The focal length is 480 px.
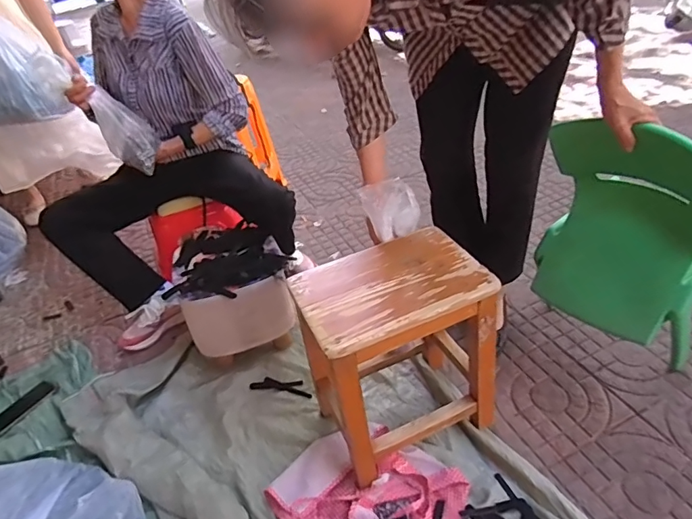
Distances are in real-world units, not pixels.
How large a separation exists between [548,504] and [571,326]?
1.552 ft

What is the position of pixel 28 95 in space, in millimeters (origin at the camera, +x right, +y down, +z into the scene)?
(-980, -505, 1494)

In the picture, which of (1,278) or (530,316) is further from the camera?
(1,278)

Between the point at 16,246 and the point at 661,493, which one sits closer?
the point at 661,493

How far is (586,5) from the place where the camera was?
699mm

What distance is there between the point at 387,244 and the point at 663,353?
702 mm

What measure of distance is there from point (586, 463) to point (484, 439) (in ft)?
0.633

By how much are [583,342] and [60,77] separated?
1.339 metres

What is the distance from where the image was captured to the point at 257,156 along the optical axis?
1691mm

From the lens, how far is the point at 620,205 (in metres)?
0.946

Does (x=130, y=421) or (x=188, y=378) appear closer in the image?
(x=130, y=421)

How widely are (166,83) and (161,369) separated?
70.1cm

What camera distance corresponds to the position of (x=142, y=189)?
52.23 inches

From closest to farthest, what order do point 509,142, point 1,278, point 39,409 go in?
1. point 509,142
2. point 39,409
3. point 1,278

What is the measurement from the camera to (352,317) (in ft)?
2.578

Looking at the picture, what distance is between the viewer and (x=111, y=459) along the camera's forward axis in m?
0.961

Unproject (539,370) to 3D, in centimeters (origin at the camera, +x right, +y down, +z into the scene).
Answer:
(44.1, 25.3, 110.4)

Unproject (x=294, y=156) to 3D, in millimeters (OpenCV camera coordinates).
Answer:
(-219, -437, 2057)

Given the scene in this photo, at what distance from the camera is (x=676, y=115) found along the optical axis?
183.5cm

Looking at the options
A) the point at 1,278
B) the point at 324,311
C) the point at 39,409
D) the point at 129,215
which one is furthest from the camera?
the point at 1,278

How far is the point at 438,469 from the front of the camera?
91.6 centimetres

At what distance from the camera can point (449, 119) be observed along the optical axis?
1.032m

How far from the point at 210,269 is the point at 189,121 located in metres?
0.425
